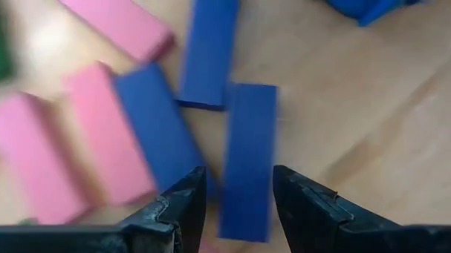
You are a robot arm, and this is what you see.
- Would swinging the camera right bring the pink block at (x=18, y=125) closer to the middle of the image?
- no
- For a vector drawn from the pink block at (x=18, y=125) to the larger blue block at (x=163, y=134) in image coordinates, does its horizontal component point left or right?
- right
